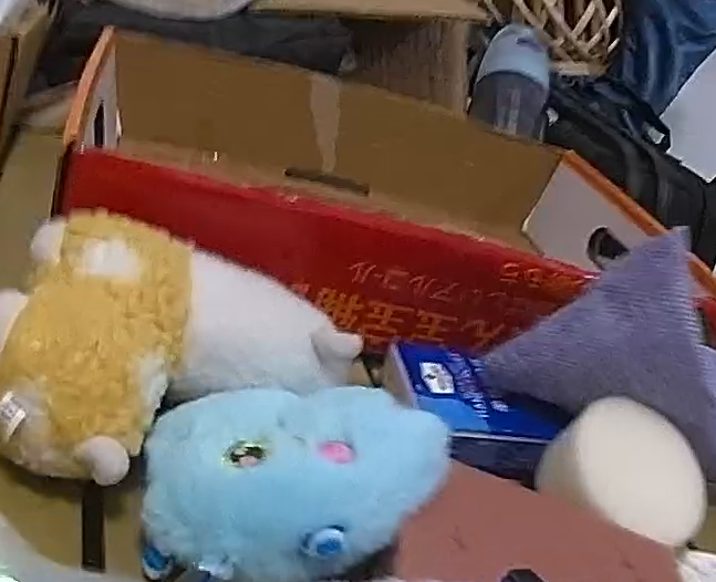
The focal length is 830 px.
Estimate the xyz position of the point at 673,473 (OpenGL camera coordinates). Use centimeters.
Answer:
(11.3, -6.3, -27.6)

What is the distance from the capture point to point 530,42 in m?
0.771

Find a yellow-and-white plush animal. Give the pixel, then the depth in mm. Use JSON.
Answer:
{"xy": [118, 351], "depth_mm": 230}

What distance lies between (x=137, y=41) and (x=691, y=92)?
41.05 inches

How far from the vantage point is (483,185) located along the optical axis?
0.578 m

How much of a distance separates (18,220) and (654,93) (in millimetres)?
845

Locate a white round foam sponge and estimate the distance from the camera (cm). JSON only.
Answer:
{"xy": [628, 467], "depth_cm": 27.1}

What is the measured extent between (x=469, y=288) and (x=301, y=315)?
0.295ft

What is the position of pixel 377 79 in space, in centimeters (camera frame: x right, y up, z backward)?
(1.7, 18.6, -70.9)

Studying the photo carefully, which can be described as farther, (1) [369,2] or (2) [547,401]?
(1) [369,2]

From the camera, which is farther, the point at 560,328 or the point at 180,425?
the point at 560,328

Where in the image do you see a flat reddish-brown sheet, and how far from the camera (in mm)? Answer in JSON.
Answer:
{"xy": [539, 539], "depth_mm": 234}

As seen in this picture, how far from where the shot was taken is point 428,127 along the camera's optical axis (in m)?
0.550

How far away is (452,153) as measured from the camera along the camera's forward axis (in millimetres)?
563

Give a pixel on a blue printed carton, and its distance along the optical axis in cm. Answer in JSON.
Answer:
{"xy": [473, 406], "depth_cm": 31.2}

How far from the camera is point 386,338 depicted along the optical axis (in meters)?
0.351

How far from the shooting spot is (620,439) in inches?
10.95

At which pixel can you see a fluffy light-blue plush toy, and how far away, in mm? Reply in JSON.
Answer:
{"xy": [284, 484], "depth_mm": 205}

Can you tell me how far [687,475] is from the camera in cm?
28.0

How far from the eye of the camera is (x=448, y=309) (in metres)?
0.348

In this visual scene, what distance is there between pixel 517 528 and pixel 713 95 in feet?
4.039

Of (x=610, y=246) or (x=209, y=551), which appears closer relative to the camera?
(x=209, y=551)

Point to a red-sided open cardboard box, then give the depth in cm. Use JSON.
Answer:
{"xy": [329, 240], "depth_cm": 32.2}
